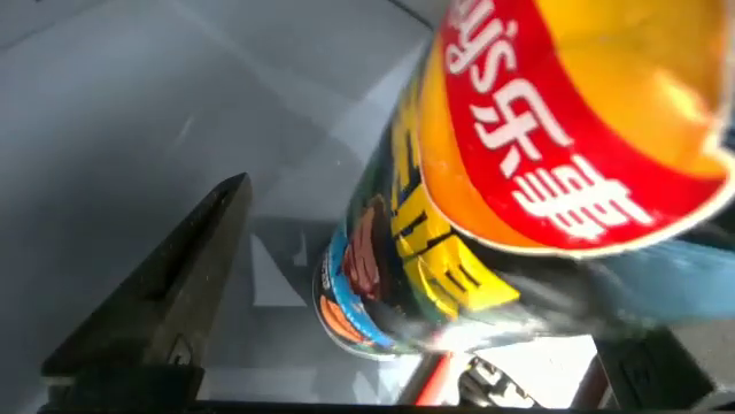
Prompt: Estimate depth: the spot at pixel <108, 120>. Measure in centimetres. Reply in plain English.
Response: The spot at pixel <108, 120> appears at a camera distance of 20.2 centimetres.

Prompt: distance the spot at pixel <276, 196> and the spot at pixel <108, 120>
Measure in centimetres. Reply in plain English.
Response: The distance separating the spot at pixel <276, 196> and the spot at pixel <108, 120> is roughly 10.0 centimetres.

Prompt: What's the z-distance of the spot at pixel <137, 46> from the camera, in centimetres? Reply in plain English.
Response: The camera sees the spot at pixel <137, 46> at a depth of 22.4 centimetres.

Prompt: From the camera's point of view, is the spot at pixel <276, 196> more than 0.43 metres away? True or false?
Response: False

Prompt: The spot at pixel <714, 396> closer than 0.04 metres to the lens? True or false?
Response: False

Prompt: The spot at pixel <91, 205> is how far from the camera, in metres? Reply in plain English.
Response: The spot at pixel <91, 205> appears at a camera distance of 0.183 metres.

